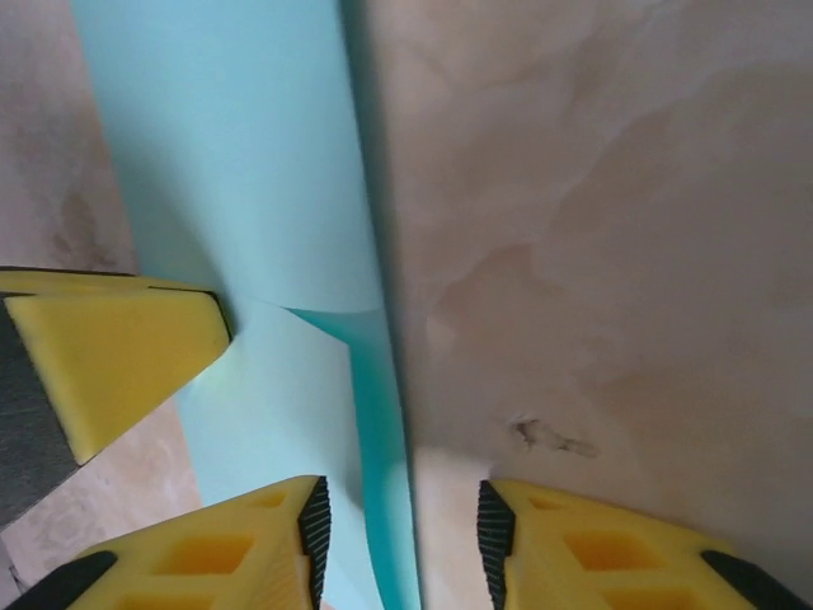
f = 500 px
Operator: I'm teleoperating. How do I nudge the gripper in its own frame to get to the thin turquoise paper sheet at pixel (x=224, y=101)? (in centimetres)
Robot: 3.7 cm left; 6.7 cm up; 4.0 cm forward
